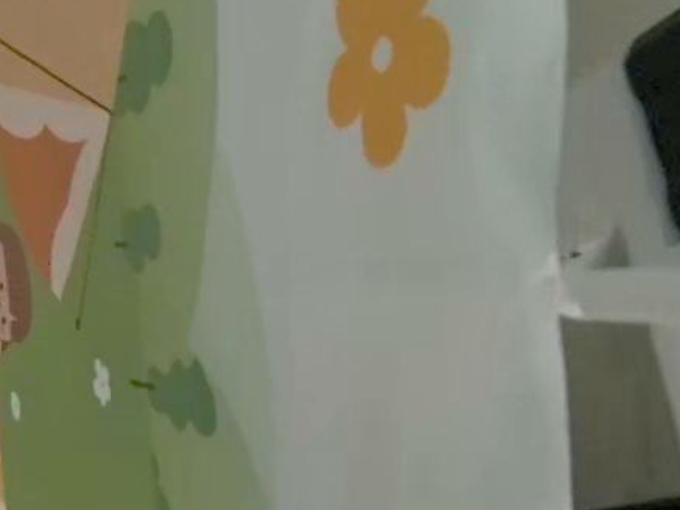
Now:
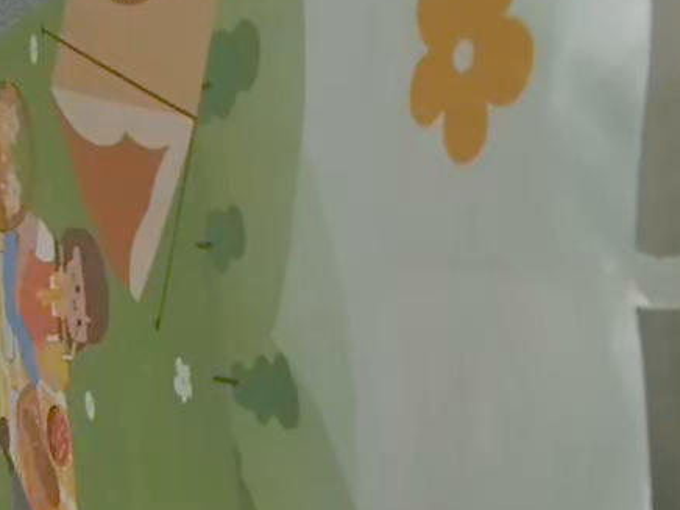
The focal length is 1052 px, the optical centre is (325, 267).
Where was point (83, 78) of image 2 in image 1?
[3, 68]
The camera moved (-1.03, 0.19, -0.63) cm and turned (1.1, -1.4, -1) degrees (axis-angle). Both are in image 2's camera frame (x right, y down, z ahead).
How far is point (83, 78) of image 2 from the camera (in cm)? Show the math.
In image 1: (3, 68)
Lens distortion: small, but non-square pixels can throw off triangulation
Depth by eye ≈ 25.7 cm
